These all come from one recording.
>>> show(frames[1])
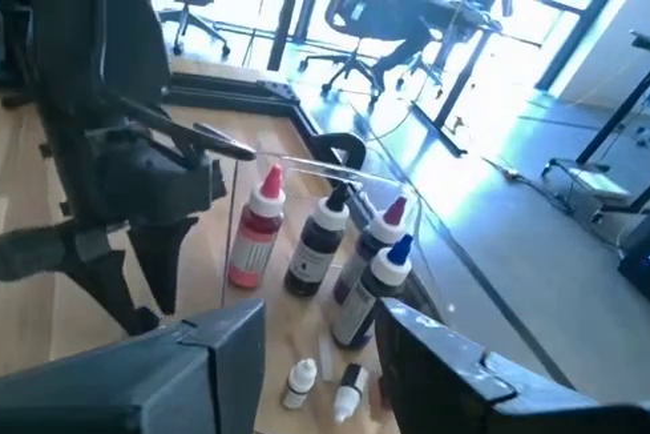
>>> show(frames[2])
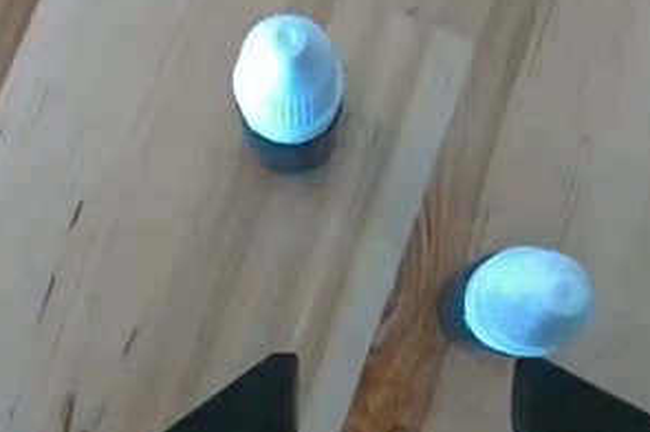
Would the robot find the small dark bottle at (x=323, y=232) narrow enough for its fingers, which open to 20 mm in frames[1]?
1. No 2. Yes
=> 1
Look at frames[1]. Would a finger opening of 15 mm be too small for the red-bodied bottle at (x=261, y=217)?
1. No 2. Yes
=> 2
